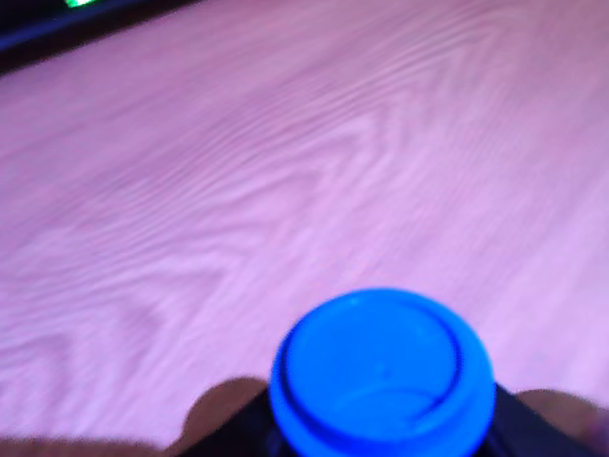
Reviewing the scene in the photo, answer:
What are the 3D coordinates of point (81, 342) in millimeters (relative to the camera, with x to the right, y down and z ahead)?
(-78, 40, 220)

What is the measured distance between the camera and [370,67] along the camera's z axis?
35.0 centimetres

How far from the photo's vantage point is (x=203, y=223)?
262 millimetres

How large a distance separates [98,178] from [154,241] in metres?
0.041

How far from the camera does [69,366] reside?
0.214 meters

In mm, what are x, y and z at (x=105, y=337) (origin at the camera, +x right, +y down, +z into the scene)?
(-71, 39, 223)

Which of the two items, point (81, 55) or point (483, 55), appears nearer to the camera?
point (81, 55)

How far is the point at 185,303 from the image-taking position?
236 mm

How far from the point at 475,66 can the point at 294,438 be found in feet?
1.088

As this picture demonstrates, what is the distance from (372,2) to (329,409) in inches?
14.16

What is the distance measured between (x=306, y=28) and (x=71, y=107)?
0.144 meters

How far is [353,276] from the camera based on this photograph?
0.256 metres

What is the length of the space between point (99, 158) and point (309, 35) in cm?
15.0

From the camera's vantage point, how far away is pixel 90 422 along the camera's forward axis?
203mm

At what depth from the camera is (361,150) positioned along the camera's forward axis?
305 millimetres

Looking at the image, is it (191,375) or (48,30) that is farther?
(48,30)

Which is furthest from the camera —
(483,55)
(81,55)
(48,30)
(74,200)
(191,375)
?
(483,55)

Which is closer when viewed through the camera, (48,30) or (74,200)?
(74,200)

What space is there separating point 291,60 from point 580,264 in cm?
18.8

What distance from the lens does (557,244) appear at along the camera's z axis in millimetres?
288

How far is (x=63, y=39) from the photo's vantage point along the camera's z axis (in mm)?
318

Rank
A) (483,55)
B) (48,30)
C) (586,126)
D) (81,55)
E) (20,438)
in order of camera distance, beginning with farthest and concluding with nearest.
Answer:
(483,55) → (586,126) → (81,55) → (48,30) → (20,438)

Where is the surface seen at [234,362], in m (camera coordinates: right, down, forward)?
(-0.026, 0.049, 0.224)
